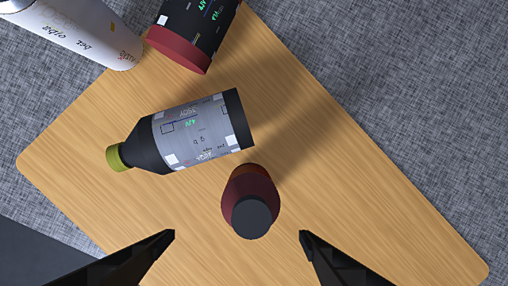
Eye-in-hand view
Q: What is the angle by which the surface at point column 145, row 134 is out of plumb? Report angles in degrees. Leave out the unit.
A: 70
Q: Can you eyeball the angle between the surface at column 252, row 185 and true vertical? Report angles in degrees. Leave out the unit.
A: 31
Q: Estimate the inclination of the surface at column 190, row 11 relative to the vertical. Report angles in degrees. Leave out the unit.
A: 79
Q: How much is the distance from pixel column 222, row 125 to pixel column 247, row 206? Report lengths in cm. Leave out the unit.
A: 8.1
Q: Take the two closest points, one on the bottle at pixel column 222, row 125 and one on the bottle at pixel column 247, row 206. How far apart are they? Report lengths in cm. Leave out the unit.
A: 1.9
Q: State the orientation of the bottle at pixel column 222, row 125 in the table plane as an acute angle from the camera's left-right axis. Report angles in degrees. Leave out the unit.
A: 18
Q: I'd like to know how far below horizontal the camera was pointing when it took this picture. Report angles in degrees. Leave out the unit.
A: 87
